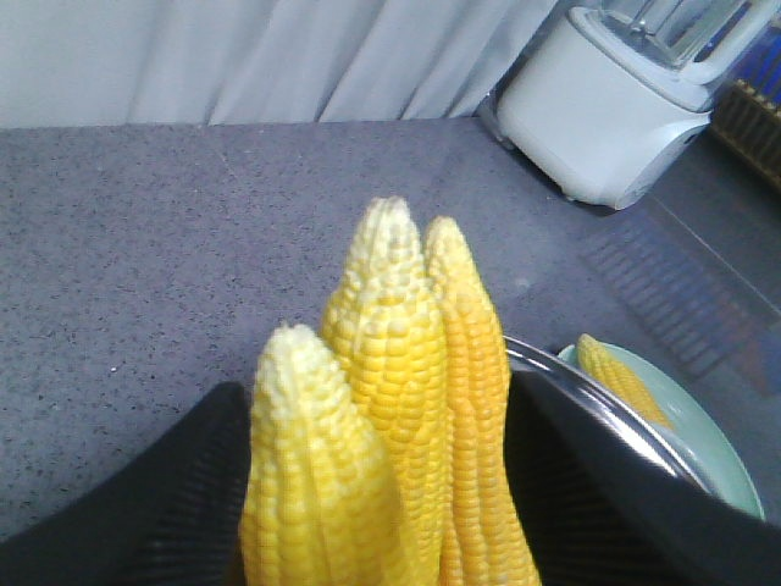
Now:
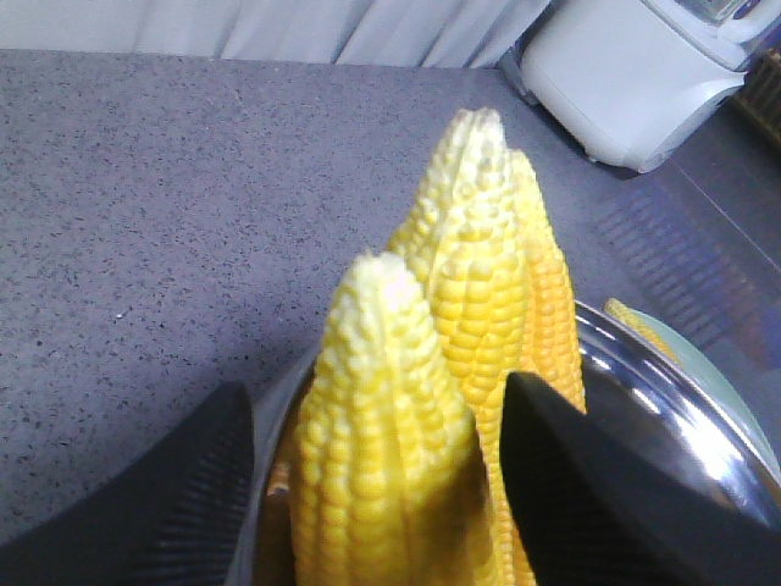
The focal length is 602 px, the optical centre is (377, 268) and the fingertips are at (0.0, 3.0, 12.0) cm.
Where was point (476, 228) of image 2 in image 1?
[391, 295]
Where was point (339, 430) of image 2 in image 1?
[267, 469]
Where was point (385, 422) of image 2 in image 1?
[302, 461]
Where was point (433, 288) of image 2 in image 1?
[359, 345]
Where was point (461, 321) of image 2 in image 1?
[385, 372]
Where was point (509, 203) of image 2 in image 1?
[420, 271]
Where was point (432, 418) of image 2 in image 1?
[341, 456]
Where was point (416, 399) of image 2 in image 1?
[328, 441]
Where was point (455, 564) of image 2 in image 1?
[371, 576]
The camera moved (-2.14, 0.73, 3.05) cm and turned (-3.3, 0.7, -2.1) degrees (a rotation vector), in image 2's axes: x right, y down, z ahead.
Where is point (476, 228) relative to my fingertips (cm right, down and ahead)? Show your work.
Same point in image 1: (391, 295)
Lens distortion: small
Corrected for the turn = (391, 295) rotated by (3.3, -0.7, 2.1) degrees = (383, 261)
Disparity in x = 383 - 476 = -93 px
Pixels from centre = 383 - 377 = 6 px
Depth = (focal length * move right - pixels from centre * move ahead) / disparity = (602 * (-2.14) - 6 * 3.05) / (-93) = (-1288.28 - 18.3) / (-93) = -1306.58 / (-93) = 14.0 cm
Right of the camera = (x - centre x) * depth / focal length = (476 - 377) * 14.0 / 602 = 2.3 cm
Down from the camera = (y - centre y) * depth / focal length = (228 - 268) * 14.0 / 602 = -0.9 cm
From the fingertips = (right, down, depth) - fingertips = (2.3, -0.9, 14.0) - (0.0, 3.0, 12.0) = (2.3, -3.9, 2.0) cm
Would closing now pinch that exact spot? no
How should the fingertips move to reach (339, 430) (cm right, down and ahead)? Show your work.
Same point in image 1: (267, 469)
Lens distortion: small
Corrected for the turn = (267, 469) rotated by (3.3, -0.7, 2.1) degrees = (255, 427)
Disparity in x = 255 - 339 = -84 px
Pixels from centre = 255 - 377 = -122 px
Depth = (focal length * move right - pixels from centre * move ahead) / disparity = (602 * (-2.14) - (-122) * 3.05) / (-84) = (-1288.28 - (-372.1)) / (-84) = -916.18 / (-84) = 10.9 cm
Right of the camera = (x - centre x) * depth / focal length = (339 - 377) * 10.9 / 602 = -0.7 cm
Down from the camera = (y - centre y) * depth / focal length = (430 - 268) * 10.9 / 602 = 2.9 cm
From the fingertips = (right, down, depth) - fingertips = (-0.7, 2.9, 10.9) - (0.0, 3.0, 12.0) = (-0.7, -0.1, -1.1) cm
Would closing now pinch that exact spot? yes
